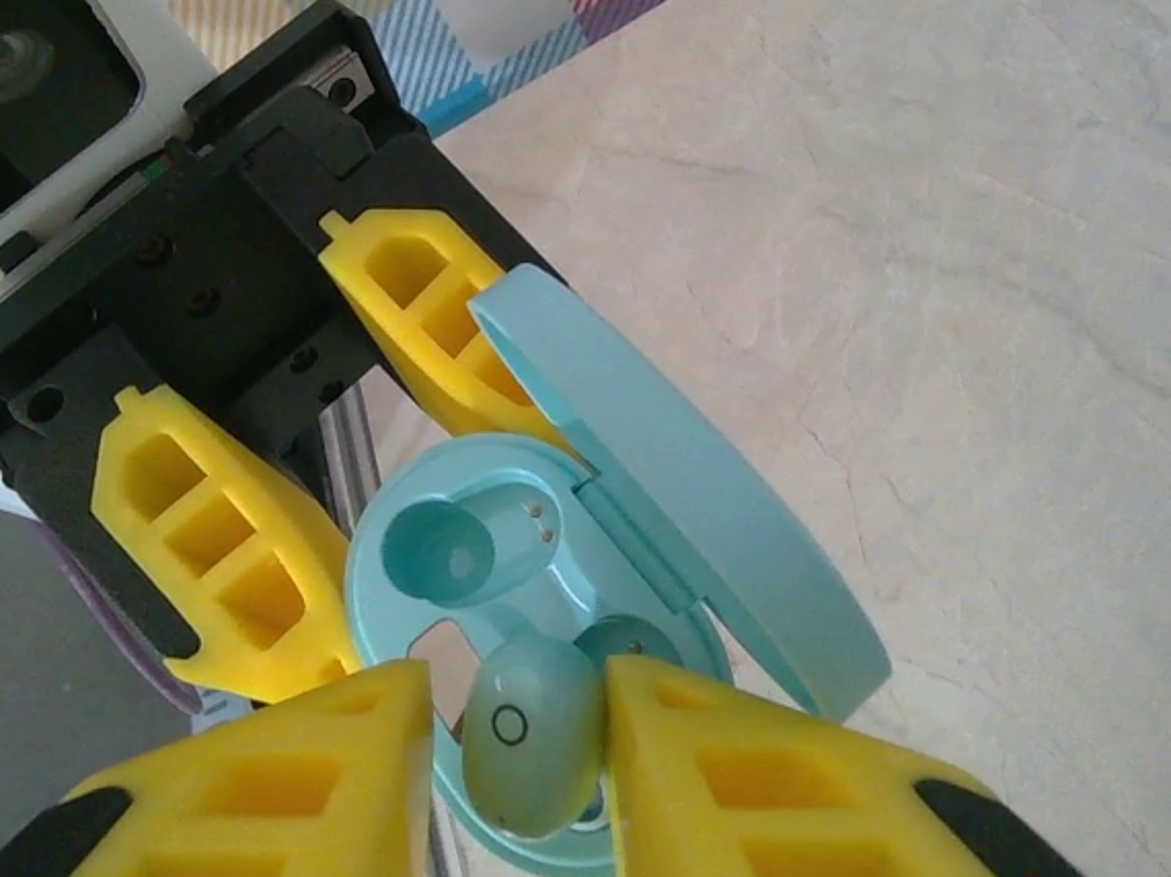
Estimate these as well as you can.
Which is the far one, the light-blue oval charging case near (x=502, y=537) or the lid near (x=715, y=526)?
the light-blue oval charging case
Quick one: is the tiny light-blue plastic earbud near (x=535, y=717) under 30 mm wide? True or false?
true
Let me know the depth of the tiny light-blue plastic earbud near (x=535, y=717). (in millimetres)
about 82 mm
